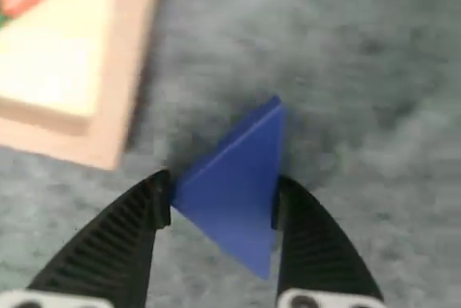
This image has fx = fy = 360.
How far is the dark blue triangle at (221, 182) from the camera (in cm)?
11.2
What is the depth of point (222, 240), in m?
0.121
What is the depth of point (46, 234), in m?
0.136
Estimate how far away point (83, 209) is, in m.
0.131
